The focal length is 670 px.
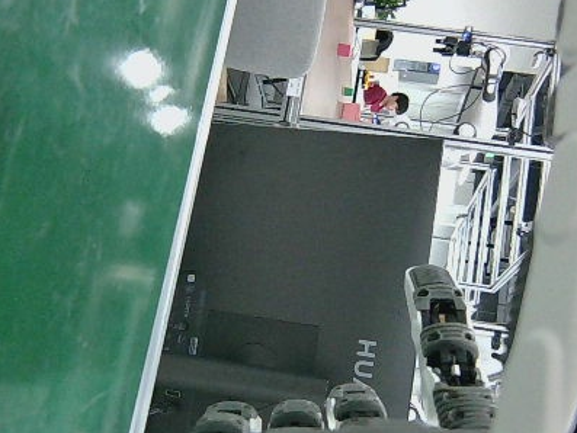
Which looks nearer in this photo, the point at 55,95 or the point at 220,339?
the point at 55,95

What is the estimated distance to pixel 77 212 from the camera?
0.19 m

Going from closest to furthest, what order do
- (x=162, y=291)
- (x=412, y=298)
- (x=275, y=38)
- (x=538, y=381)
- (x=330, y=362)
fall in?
(x=538, y=381) → (x=412, y=298) → (x=162, y=291) → (x=330, y=362) → (x=275, y=38)

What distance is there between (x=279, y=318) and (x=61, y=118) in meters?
0.55

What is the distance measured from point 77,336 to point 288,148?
1.801 feet

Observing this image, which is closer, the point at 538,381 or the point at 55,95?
the point at 538,381

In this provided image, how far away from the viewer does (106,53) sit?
0.621ft

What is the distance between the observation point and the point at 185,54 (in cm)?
26.2

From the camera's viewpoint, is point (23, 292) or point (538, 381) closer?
point (538, 381)

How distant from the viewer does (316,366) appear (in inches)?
26.58

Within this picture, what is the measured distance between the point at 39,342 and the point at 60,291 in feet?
0.05

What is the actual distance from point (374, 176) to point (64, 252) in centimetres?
54.6

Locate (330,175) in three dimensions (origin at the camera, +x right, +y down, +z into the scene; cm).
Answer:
(4.5, -4.4, 71.6)

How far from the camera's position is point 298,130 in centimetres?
73.9

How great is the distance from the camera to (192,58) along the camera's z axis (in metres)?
0.27

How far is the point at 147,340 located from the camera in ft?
0.90

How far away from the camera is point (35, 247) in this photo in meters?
0.16

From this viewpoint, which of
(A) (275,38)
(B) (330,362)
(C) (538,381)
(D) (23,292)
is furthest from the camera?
(A) (275,38)

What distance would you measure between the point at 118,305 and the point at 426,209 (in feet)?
1.63

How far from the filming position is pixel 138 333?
0.26 metres

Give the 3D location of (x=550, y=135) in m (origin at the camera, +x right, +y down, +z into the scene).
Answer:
(0.033, -0.010, 0.084)

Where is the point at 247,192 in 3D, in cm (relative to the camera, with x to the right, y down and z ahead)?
(-4.4, -2.6, 73.4)

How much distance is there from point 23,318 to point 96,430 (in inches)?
3.15
